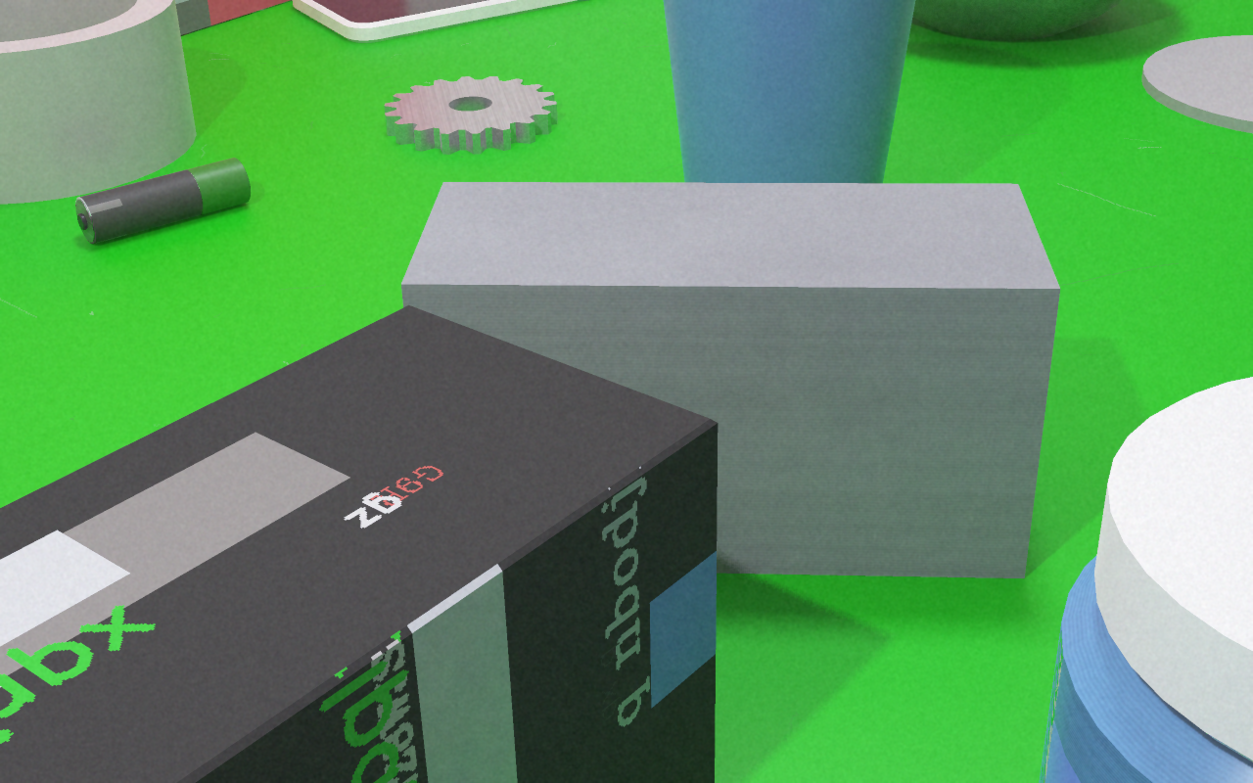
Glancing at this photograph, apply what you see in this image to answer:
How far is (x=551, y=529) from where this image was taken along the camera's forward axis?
0.695ft

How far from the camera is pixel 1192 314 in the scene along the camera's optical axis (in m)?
0.423

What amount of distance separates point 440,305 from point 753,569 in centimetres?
8.3

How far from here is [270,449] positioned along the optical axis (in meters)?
0.231

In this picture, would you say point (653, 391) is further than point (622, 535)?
Yes

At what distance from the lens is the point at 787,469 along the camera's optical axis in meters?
0.314

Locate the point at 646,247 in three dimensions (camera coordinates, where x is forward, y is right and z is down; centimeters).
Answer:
(31.2, 0.4, -2.8)

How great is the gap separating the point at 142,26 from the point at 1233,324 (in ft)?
1.107

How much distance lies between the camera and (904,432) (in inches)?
12.15

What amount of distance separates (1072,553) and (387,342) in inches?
6.07

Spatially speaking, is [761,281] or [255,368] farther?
[255,368]

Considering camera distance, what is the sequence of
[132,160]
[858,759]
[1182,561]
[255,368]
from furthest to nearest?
[132,160]
[255,368]
[858,759]
[1182,561]

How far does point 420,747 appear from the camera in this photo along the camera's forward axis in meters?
0.202

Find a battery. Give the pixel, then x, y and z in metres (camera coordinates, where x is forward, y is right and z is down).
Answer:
(162,200), at (0.480, -0.138, -0.057)

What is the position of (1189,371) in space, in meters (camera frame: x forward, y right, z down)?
(0.397, 0.139, -0.005)

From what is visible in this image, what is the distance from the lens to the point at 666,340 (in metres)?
0.302

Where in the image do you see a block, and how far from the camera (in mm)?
(792, 346), 301 mm

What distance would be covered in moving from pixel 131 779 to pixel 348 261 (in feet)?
0.992

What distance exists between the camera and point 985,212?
323 mm
